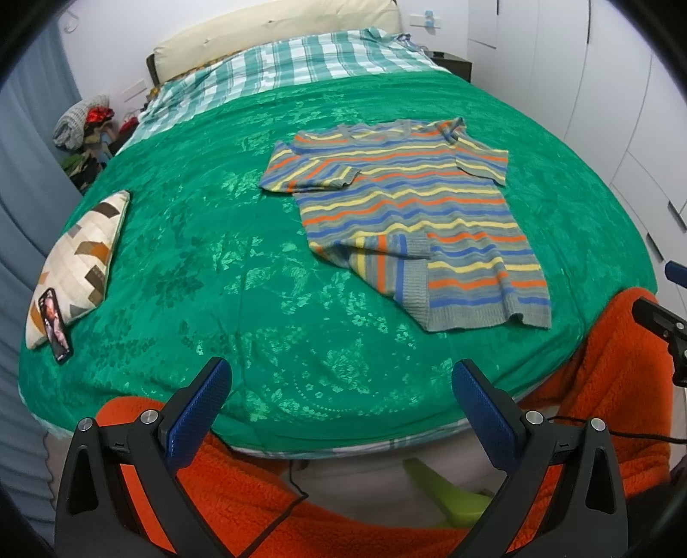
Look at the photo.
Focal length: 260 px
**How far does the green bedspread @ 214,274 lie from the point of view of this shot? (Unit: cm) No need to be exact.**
~36 cm.

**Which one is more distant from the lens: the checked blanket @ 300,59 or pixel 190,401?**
The checked blanket @ 300,59.

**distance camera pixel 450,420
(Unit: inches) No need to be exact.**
~11 in.

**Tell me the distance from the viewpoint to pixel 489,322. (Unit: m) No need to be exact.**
~0.28 m.

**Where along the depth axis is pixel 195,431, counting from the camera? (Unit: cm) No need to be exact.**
~8 cm.

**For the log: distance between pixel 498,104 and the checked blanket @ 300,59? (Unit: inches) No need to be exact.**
~42 in.

